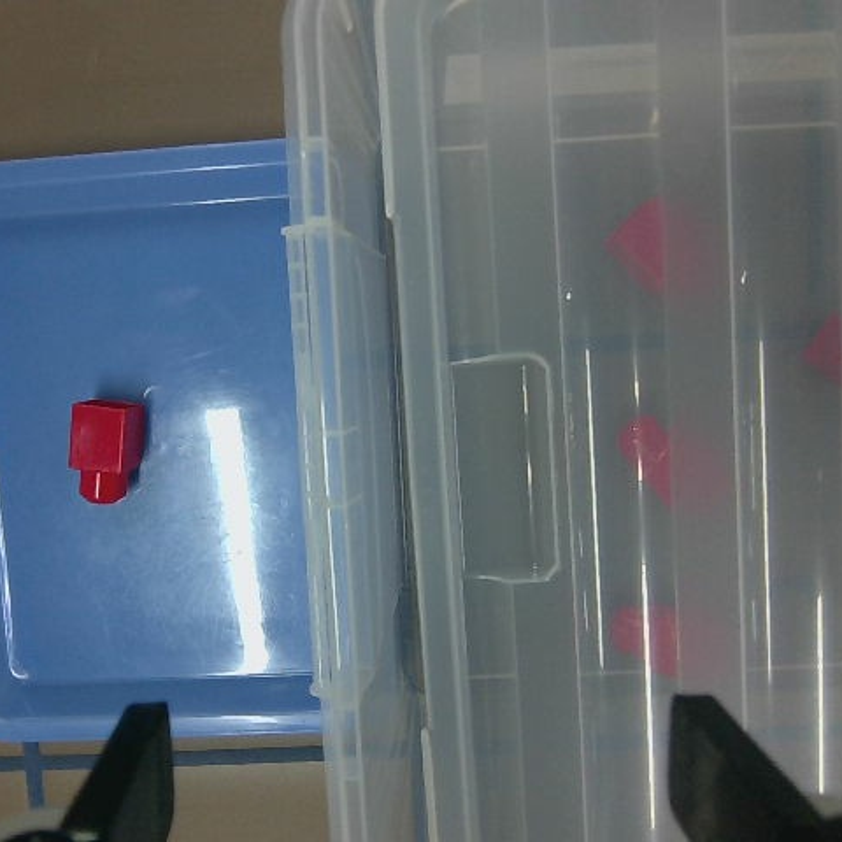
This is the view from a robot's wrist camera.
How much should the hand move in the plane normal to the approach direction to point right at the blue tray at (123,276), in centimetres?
Left 14.7 centimetres and up 11.0 centimetres.
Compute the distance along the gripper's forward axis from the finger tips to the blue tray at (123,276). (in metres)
0.329 metres.
